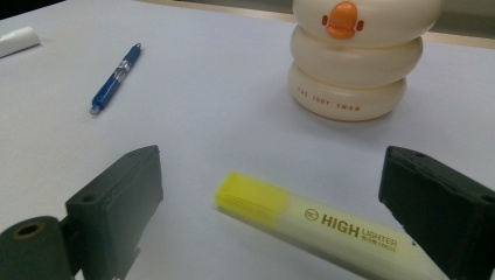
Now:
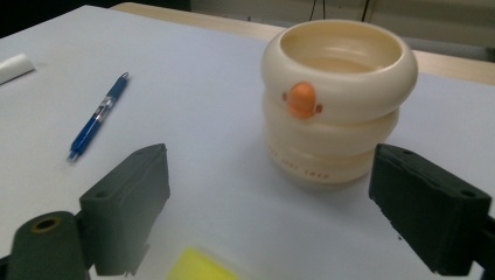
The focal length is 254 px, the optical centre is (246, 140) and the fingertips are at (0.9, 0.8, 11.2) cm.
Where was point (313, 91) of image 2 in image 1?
[355, 8]
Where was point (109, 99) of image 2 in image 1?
[125, 63]
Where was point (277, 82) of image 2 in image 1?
[316, 8]
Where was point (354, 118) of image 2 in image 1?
[390, 38]
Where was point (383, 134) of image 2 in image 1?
[410, 65]
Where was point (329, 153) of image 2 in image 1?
[363, 80]
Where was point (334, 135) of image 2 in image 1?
[369, 61]
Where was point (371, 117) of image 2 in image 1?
[405, 38]
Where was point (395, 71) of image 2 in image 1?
out of view
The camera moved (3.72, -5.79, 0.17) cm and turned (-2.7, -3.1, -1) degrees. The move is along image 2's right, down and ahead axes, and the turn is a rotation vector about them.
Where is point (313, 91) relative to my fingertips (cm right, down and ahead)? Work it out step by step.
Same point in image 1: (355, 8)
Lens distortion: small
Without the rotation = (355, 8) rotated by (2.7, 3.1, 1) degrees = (377, -9)
Shift in y = -9 - 91 = -100 px
Pixels from centre = -9 - 140 = -149 px
Depth = (focal length × move down - pixels from centre × move ahead) / shift = (254 × (-5.79) - (-149) × 0.17) / (-100) = (-1470.66 - (-25.33)) / (-100) = -1445.33 / (-100) = 14.5 cm
Right of the camera = (x - centre x) × depth / focal length = (313 - 246) × 14.5 / 254 = 3.8 cm
Down from the camera = (y - centre y) × depth / focal length = (91 - 140) × 14.5 / 254 = -2.8 cm
Offset = (right, down, depth) - fingertips = (3.8, -2.8, 14.5) - (0.9, 0.8, 11.2) = (2.9, -3.6, 3.3) cm
Between the fingers? no
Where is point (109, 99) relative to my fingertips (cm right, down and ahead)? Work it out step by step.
Same point in image 1: (125, 63)
Lens distortion: small
Without the rotation = (125, 63) rotated by (2.7, 3.1, 1) degrees = (141, 50)
Shift in y = 50 - 99 = -49 px
Pixels from centre = 50 - 140 = -90 px
Depth = (focal length × move down - pixels from centre × move ahead) / shift = (254 × (-5.79) - (-90) × 0.17) / (-49) = (-1470.66 - (-15.3)) / (-49) = -1455.36 / (-49) = 29.7 cm
Right of the camera = (x - centre x) × depth / focal length = (109 - 246) × 29.7 / 254 = -16.0 cm
Down from the camera = (y - centre y) × depth / focal length = (99 - 140) × 29.7 / 254 = -4.8 cm
Offset = (right, down, depth) - fingertips = (-16.0, -4.8, 29.7) - (0.9, 0.8, 11.2) = (-16.9, -5.6, 18.5) cm
Between the fingers? no
